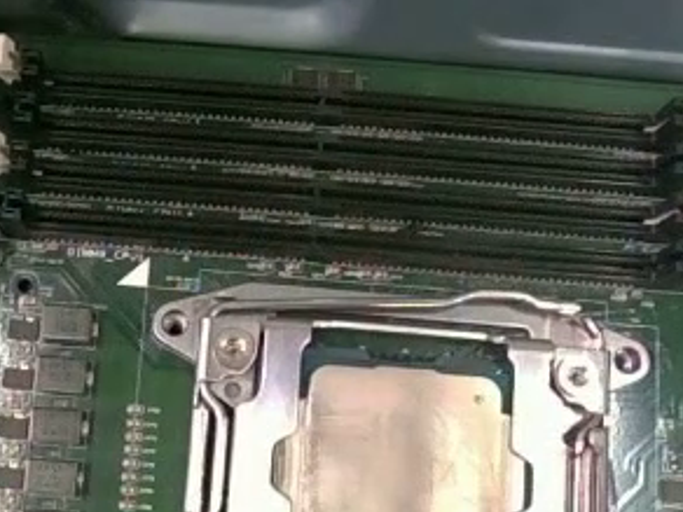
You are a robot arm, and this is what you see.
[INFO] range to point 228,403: 18 centimetres.
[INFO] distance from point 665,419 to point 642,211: 4 centimetres.
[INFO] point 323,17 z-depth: 20 centimetres.
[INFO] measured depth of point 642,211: 21 centimetres.
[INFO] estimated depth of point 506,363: 19 centimetres.
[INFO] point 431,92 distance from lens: 21 centimetres.
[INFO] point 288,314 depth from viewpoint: 19 centimetres.
